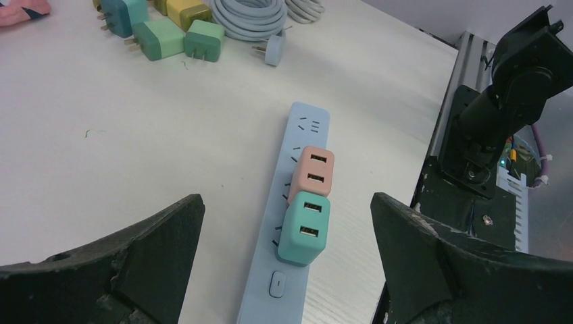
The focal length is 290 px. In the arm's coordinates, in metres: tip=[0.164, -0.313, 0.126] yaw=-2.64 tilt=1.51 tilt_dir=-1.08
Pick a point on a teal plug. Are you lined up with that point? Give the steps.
Teal plug: pixel (305, 225)
Going straight down, the gripper lands at: (264, 255)
Offset right in the image ≈ 0.019 m
Offset up in the image ≈ 0.006 m
Image right, in the arm's axes = (cos(yaw), sin(yaw)) = (cos(-2.64), sin(-2.64)) = (-0.877, -0.481)
Image up, in the arm's axes = (-sin(yaw), cos(yaw)) = (0.481, -0.877)
Move = offset right · image right + offset up · image up = 0.019 · (-0.877, -0.481) + 0.006 · (0.481, -0.877) = (-0.014, -0.014) m
Target = tip + move = (0.164, -0.313) + (-0.014, -0.014) = (0.150, -0.327) m
Distance to move = √((-0.014)² + (-0.014)²) = 0.01980 m
Lined up (within 0.02 m)? 0.01980 < 0.02, so yes
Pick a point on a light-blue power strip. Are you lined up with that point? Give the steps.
Light-blue power strip: pixel (265, 310)
Going straight down, the gripper lands at: (264, 255)
Offset right in the image ≈ 0.003 m
Offset up in the image ≈ -0.037 m
Image right, in the arm's axes = (cos(yaw), sin(yaw)) = (cos(-2.64), sin(-2.64)) = (-0.877, -0.481)
Image up, in the arm's axes = (-sin(yaw), cos(yaw)) = (0.481, -0.877)
Move = offset right · image right + offset up · image up = 0.003 · (-0.877, -0.481) + (-0.037) · (0.481, -0.877) = (-0.020, 0.031) m
Target = tip + move = (0.164, -0.313) + (-0.020, 0.031) = (0.144, -0.282) m
Distance to move = √((-0.020)² + 0.031²) = 0.037 m
Lined up (within 0.02 m)? 0.037 ≥ 0.02, so no
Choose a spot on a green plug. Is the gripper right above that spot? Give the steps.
Green plug: pixel (205, 34)
Going straight down, the gripper lands at: (264, 255)
Offset right in the image ≈ -0.085 m
Offset up in the image ≈ 0.257 m
Image right, in the arm's axes = (cos(yaw), sin(yaw)) = (cos(-2.64), sin(-2.64)) = (-0.877, -0.481)
Image up, in the arm's axes = (-sin(yaw), cos(yaw)) = (0.481, -0.877)
Move = offset right · image right + offset up · image up = -0.085 · (-0.877, -0.481) + 0.257 · (0.481, -0.877) = (0.198, -0.185) m
Target = tip + move = (0.164, -0.313) + (0.198, -0.185) = (0.362, -0.498) m
Distance to move = √(0.198² + (-0.185)²) = 0.271 m
Lined up (within 0.02 m)? 0.271 ≥ 0.02, so no
